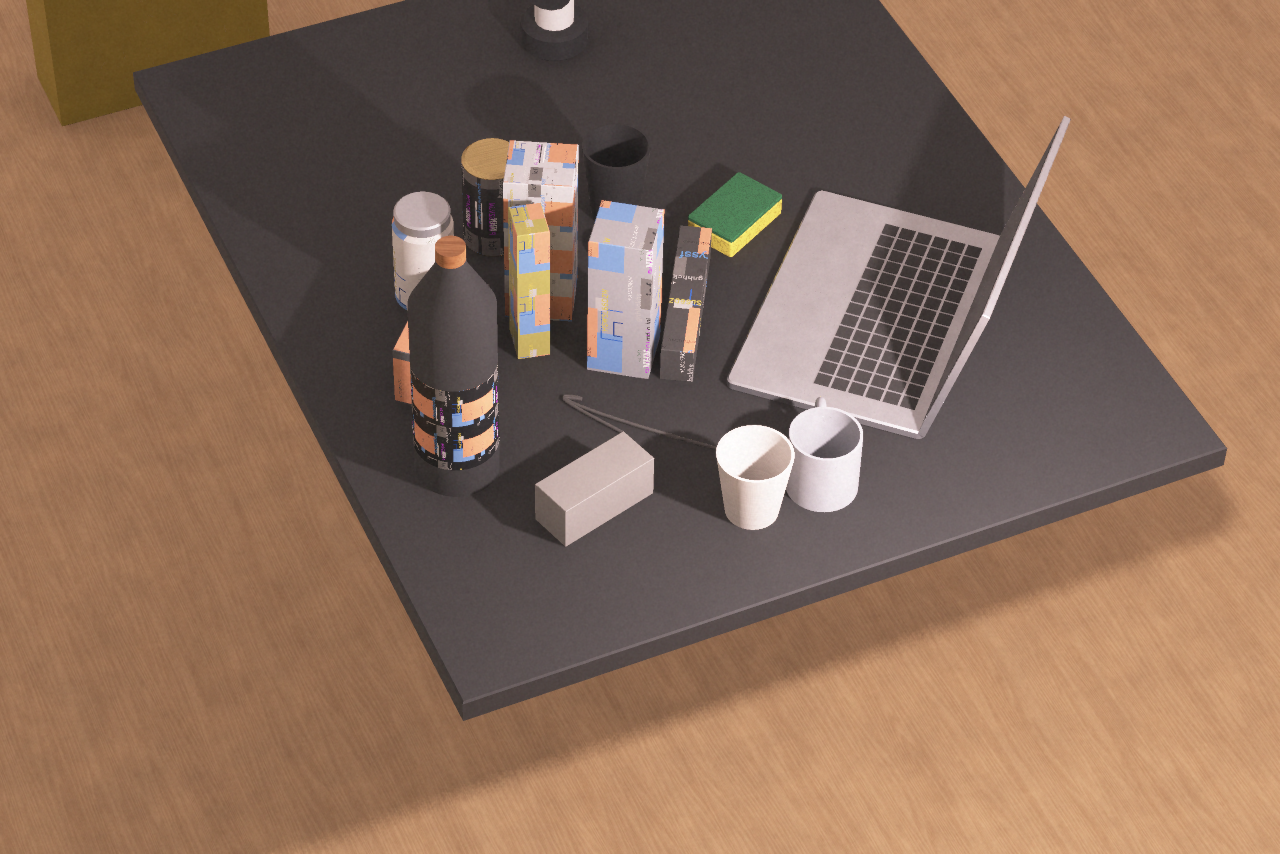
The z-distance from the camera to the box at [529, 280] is 11.1 feet.
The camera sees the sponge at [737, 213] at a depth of 11.8 feet.
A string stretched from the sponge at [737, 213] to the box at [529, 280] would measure 1.0 feet.
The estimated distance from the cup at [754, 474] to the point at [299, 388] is 1.6 feet.
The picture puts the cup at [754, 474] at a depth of 10.9 feet.
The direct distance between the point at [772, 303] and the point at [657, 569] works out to 1.3 feet.
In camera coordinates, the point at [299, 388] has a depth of 11.3 feet.
